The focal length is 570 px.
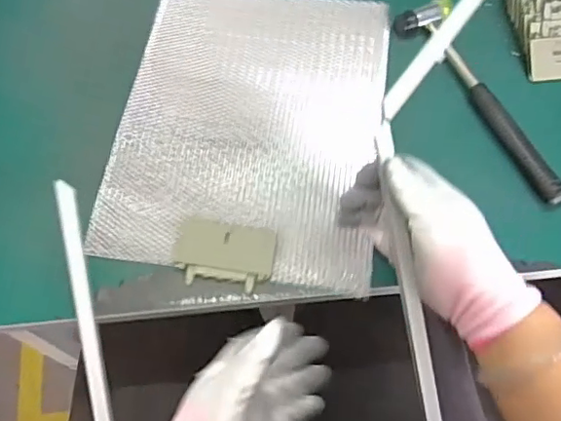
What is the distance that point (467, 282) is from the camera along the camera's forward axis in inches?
15.47

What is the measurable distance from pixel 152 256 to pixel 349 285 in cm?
17.3

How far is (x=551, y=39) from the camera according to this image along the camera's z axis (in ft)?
1.872

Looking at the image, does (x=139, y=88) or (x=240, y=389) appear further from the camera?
(x=139, y=88)

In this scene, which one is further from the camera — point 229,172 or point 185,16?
point 185,16

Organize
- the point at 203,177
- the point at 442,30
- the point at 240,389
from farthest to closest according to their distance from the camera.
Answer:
the point at 203,177, the point at 442,30, the point at 240,389

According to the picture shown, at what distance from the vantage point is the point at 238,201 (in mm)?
520

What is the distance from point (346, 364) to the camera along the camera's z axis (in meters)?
0.581

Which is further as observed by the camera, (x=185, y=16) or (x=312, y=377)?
(x=185, y=16)

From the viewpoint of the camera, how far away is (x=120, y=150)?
532 mm

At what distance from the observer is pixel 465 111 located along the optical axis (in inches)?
21.34

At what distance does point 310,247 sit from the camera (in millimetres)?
505

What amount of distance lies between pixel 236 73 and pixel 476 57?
24.7cm

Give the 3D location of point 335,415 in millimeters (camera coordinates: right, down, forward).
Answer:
(52, 200, 574)

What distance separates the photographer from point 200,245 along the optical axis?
0.498 meters

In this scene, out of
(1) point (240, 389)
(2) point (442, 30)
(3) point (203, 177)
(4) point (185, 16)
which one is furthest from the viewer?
(4) point (185, 16)

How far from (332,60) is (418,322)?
11.07 inches

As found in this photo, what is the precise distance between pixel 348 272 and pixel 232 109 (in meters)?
0.197

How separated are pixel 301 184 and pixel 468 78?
195 mm

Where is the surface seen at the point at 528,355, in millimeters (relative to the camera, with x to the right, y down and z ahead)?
(160, 93, 388)

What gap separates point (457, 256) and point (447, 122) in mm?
186

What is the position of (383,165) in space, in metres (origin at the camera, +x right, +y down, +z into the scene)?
(0.078, -0.035, 0.440)

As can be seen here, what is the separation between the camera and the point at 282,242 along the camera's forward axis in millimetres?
506
